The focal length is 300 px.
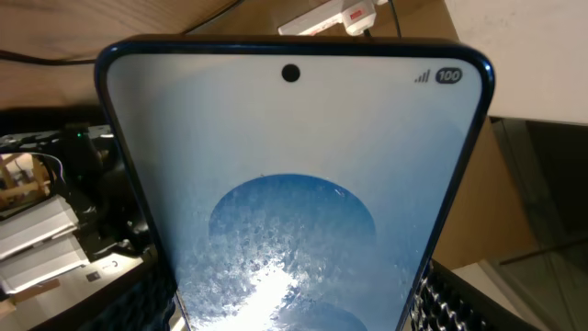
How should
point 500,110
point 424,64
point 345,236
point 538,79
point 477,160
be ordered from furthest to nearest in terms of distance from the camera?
1. point 477,160
2. point 500,110
3. point 538,79
4. point 345,236
5. point 424,64

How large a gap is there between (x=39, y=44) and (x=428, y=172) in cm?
33.4

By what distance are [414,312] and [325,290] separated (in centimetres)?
3.1

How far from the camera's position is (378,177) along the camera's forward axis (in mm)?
72

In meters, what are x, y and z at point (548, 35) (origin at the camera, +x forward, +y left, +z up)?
(0.515, -0.440, 0.227)

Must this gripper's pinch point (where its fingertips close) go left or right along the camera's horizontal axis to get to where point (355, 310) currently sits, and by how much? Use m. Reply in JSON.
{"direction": "right", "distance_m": 0.020}

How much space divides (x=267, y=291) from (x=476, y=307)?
0.06 m

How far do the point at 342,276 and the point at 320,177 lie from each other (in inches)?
1.40

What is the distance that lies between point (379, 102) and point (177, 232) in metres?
0.06

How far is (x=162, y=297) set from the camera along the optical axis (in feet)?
0.30

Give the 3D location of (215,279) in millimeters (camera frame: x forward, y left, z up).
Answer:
(91, 25, -35)

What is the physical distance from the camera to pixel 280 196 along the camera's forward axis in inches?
2.96

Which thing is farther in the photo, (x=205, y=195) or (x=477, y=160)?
(x=477, y=160)

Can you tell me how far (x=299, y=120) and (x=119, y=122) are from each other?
0.04m

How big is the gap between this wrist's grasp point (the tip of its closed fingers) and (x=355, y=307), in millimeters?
24

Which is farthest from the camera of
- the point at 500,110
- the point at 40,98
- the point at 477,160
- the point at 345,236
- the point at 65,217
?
the point at 477,160

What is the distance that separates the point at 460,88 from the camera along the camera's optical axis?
0.06 metres

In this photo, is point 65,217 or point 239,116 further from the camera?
point 65,217

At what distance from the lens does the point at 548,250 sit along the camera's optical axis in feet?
4.69

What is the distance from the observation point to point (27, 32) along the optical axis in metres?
0.24

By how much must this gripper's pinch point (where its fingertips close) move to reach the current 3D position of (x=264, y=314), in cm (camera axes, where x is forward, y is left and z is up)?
(0.4, 1.0, -1.6)

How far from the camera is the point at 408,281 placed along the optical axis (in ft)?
0.29

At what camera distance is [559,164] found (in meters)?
1.00

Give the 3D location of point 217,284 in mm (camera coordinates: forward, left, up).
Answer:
(92, 25, -37)

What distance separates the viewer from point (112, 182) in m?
0.44

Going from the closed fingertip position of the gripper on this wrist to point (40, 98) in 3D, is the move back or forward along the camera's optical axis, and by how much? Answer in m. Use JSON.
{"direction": "forward", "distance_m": 0.265}
